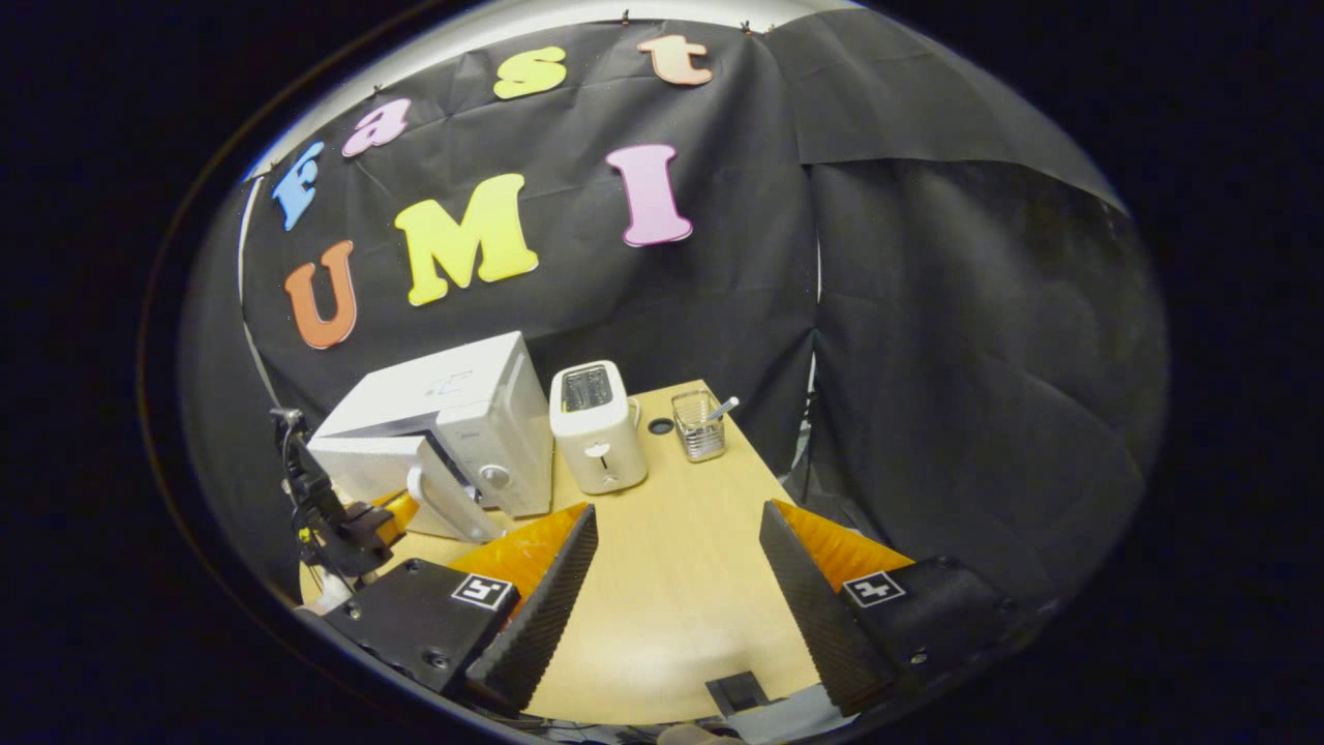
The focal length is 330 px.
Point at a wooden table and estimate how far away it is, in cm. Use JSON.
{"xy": [672, 579], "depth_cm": 37.1}
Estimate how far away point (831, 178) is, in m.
0.607
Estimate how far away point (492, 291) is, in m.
0.706
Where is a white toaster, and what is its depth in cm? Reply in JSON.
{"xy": [596, 426], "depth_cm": 47.1}
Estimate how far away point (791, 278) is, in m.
0.848
